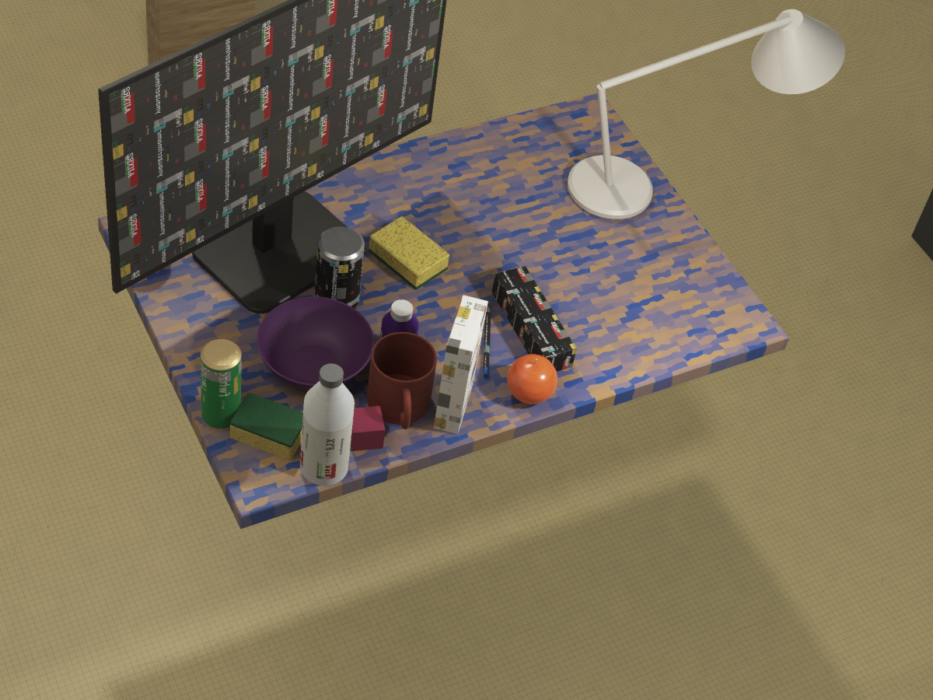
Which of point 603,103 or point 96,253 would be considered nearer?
point 603,103

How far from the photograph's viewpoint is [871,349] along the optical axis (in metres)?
3.582

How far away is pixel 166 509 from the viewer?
122.70 inches

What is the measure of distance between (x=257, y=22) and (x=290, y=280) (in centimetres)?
45.5

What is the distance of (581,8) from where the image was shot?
166.67 inches

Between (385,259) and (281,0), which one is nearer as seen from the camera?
(385,259)

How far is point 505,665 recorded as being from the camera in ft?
9.789

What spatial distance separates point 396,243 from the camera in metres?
2.489

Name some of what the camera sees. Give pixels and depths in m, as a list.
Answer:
- mug [401, 365]: 2.352 m
- pen [487, 342]: 2.418 m

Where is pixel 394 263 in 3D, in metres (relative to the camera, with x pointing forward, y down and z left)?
(2.483, -0.129, 0.107)

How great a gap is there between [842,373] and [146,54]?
1.763 meters

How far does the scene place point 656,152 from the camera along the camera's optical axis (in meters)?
3.912

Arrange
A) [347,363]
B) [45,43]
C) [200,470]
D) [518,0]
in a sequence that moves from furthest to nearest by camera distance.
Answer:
[518,0] > [45,43] > [200,470] > [347,363]

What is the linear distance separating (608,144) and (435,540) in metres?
0.925

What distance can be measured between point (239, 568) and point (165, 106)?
1.187m

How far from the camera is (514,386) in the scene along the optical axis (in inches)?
91.73

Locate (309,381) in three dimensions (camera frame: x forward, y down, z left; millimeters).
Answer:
(2339, 44, 219)

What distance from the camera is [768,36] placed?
2.563 metres
